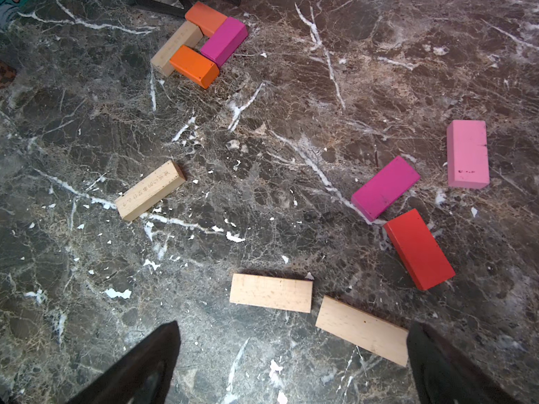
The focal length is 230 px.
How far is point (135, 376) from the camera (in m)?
0.069
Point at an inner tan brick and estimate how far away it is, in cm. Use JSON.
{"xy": [362, 329], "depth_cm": 19.4}
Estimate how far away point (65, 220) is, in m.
0.280
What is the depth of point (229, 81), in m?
0.299
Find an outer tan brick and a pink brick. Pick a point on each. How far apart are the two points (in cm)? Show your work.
Outer tan brick: pixel (271, 293), depth ≈ 21.2 cm
Pink brick: pixel (467, 153), depth ≈ 21.9 cm
Difference across the image ≈ 22.0 cm
Depth difference = 21.9 - 21.2 = 0.7 cm
Distance = sqrt(difference across the image^2 + depth difference^2) = sqrt(22.0^2 + 0.7^2) = 22.0 cm
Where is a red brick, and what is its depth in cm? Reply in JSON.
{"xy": [418, 248], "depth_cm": 20.4}
